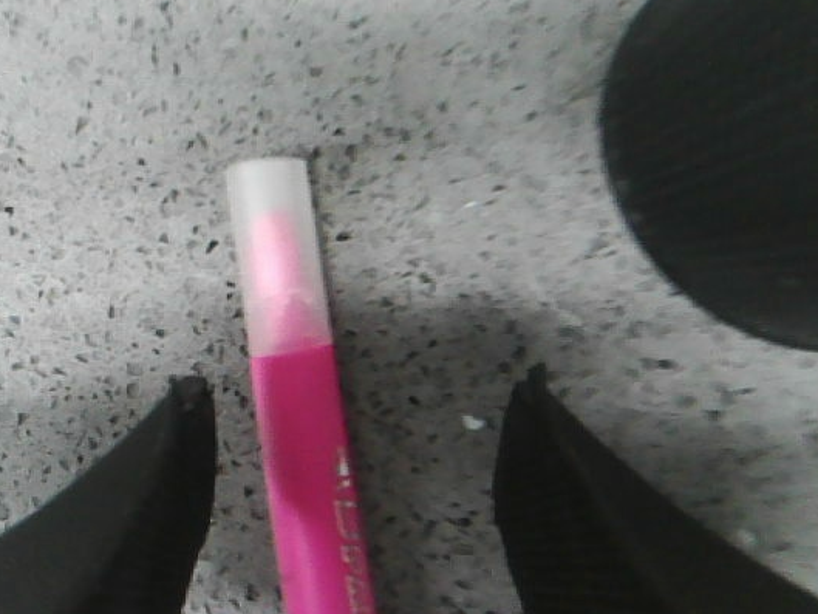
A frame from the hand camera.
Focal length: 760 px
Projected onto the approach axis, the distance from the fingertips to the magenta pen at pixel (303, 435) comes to 1.1 cm.
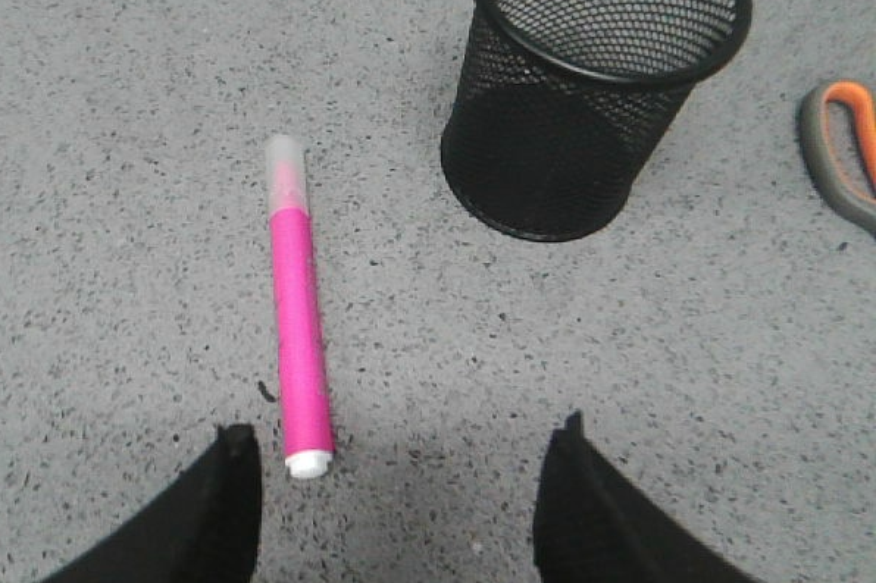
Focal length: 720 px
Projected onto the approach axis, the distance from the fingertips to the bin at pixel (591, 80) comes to 11.4 cm.
